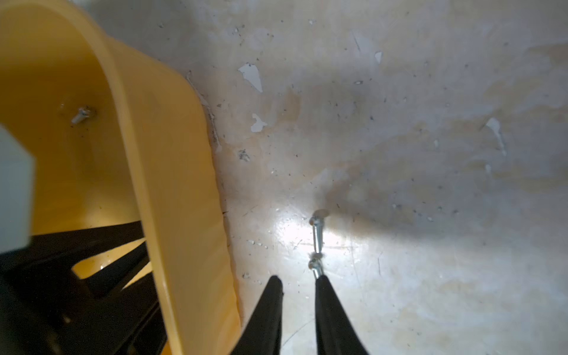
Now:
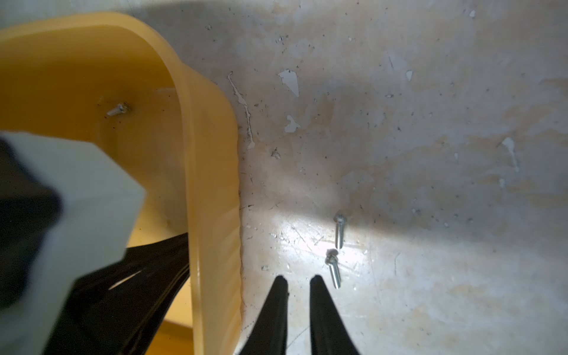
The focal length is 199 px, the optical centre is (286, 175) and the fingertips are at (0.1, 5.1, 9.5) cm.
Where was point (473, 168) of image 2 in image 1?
[455, 155]
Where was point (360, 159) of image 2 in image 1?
[333, 154]
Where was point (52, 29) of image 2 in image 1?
out of view
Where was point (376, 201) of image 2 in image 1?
[354, 199]
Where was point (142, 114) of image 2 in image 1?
[107, 117]
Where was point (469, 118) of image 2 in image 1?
[448, 100]
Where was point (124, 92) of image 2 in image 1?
[85, 96]
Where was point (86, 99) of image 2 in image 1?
[45, 111]
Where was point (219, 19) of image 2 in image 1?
[170, 14]
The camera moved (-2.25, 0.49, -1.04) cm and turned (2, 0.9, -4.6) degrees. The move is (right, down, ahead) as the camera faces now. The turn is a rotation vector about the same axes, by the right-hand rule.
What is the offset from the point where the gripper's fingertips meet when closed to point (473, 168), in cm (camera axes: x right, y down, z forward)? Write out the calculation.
Same point in image 1: (455, 155)
Lens distortion: small
Without the rotation = (455, 155) rotated by (-2, -0.9, 4.6) degrees = (450, 175)
Disparity in x = 450 - 473 = -23 px
Pixels from centre = 450 - 286 = 164 px
Depth = (focal length * move right - pixels from centre * move ahead) / disparity = (199 * (-2.25) - 164 * (-1.04)) / (-23) = (-447.75 - (-170.56)) / (-23) = -277.19 / (-23) = 12.1 cm
Right of the camera = (x - centre x) * depth / focal length = (473 - 286) * 12.1 / 199 = 11.4 cm
Down from the camera = (y - centre y) * depth / focal length = (168 - 175) * 12.1 / 199 = -0.4 cm
Offset = (right, down, depth) - fingertips = (11.4, -0.4, 12.1) - (0.1, 5.1, 9.5) = (11.3, -5.5, 2.6) cm
Is that point where the fingertips would close? no
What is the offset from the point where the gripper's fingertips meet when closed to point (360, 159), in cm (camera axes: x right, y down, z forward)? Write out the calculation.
Same point in image 1: (333, 154)
Lens distortion: small
Without the rotation = (333, 154) rotated by (-2, -0.9, 4.6) degrees = (331, 165)
Disparity in x = 331 - 360 = -29 px
Pixels from centre = 331 - 286 = 45 px
Depth = (focal length * move right - pixels from centre * move ahead) / disparity = (199 * (-2.25) - 45 * (-1.04)) / (-29) = (-447.75 - (-46.8)) / (-29) = -400.95 / (-29) = 13.8 cm
Right of the camera = (x - centre x) * depth / focal length = (360 - 286) * 13.8 / 199 = 5.1 cm
Down from the camera = (y - centre y) * depth / focal length = (159 - 175) * 13.8 / 199 = -1.1 cm
Offset = (right, down, depth) - fingertips = (5.1, -1.1, 13.8) - (0.1, 5.1, 9.5) = (5.0, -6.2, 4.3) cm
Is that point where the fingertips would close? no
